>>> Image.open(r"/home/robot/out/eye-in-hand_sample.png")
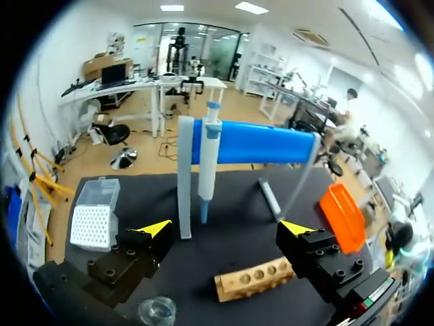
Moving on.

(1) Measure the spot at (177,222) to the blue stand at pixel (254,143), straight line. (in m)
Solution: Approximately 0.277 m
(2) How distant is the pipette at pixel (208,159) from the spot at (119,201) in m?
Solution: Approximately 0.335 m
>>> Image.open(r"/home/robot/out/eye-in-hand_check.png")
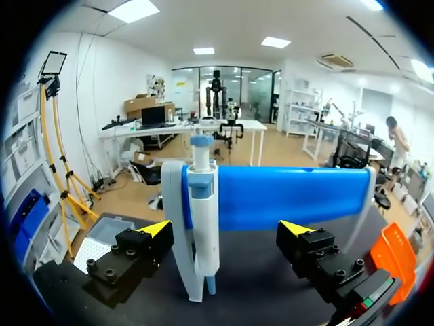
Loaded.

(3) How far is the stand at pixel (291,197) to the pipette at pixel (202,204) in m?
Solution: Approximately 0.095 m
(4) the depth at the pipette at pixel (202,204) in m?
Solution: Approximately 0.107 m
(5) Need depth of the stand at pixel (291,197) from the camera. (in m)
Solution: Approximately 0.141 m
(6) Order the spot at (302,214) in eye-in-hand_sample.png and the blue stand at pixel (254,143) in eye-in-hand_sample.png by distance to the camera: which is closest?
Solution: The blue stand at pixel (254,143) in eye-in-hand_sample.png
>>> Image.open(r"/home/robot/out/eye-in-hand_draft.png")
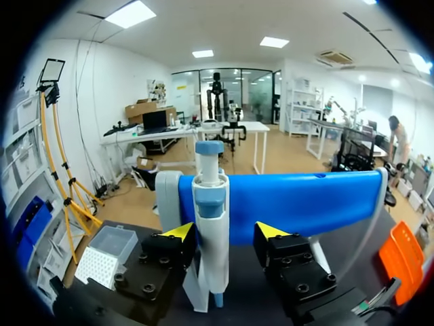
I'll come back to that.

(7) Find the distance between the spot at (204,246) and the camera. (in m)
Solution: Approximately 0.088 m
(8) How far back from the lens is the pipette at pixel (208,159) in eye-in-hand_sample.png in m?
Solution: Approximately 0.193 m
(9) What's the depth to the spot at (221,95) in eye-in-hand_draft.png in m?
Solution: Approximately 2.686 m
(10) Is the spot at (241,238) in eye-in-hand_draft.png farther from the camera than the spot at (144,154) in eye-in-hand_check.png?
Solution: No
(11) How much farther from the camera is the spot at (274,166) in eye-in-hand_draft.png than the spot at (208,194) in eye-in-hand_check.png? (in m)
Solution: 2.204 m
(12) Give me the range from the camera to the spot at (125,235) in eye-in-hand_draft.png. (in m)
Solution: Approximately 0.305 m
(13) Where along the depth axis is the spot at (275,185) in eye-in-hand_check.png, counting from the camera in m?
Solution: Approximately 0.138 m
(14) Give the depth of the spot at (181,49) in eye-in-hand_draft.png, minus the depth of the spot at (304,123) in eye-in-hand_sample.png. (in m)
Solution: 1.321 m
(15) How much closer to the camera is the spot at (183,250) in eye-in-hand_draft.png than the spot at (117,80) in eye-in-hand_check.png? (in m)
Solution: 1.726 m
